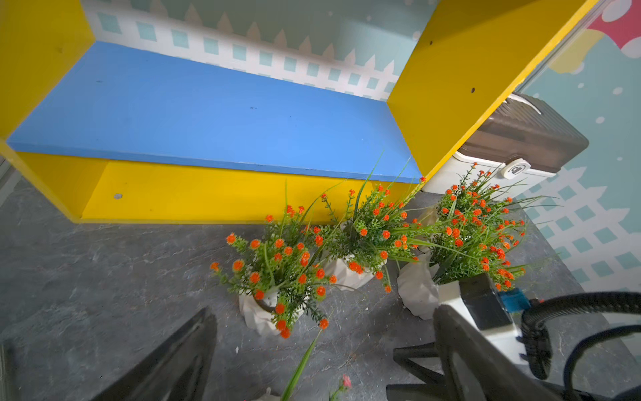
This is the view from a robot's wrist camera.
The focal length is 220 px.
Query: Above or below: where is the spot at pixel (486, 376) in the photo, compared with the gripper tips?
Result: below
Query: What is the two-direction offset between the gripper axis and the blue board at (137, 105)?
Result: left: 22.9 centimeters; up: 5.6 centimeters
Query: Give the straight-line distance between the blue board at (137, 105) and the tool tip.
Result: approx. 32.9 centimeters
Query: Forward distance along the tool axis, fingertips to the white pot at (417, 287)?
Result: approx. 19.1 centimeters
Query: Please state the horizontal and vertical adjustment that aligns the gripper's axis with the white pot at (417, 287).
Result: right: 14.8 centimeters; down: 19.4 centimeters
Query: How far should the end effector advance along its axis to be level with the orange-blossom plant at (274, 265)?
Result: approx. 9.1 centimeters
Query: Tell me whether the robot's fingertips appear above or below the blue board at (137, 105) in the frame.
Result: below
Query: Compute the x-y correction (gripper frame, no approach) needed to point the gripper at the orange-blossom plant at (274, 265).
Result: left: 4.4 centimeters; down: 5.6 centimeters
